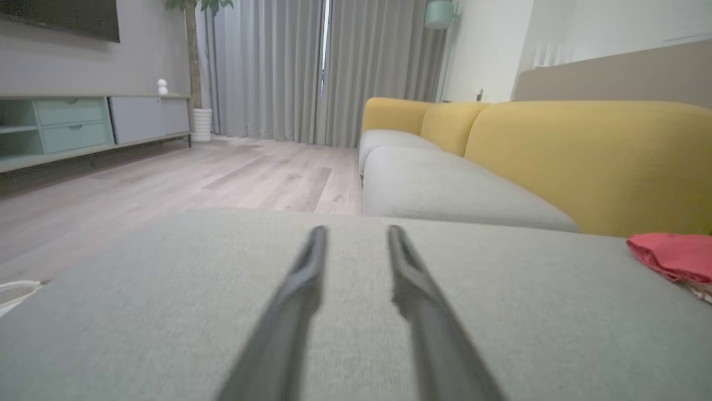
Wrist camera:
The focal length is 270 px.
Give me the range from the camera to the surface at [283, 44]. Use meters. Tell me briefly.
Answer: Looks like 3.32 m.
Ranking the surface at [146, 38] and the surface at [582, 385] by distance from the camera, which comes out farther? Answer in a sentence.
Answer: The surface at [146, 38] is farther.
I'd like to know which is nearer the camera: the surface at [78, 362] or the surface at [357, 179]. Answer in a sentence.
Answer: It looks like the surface at [78, 362] is nearer.
Need depth of the surface at [392, 59] from the camera. Use meters. Answer in a sentence.
Answer: Its depth is about 3.35 m.
depth from camera for the surface at [570, 339]
Use meters. Tell me briefly.
Answer: 0.25 m or so.
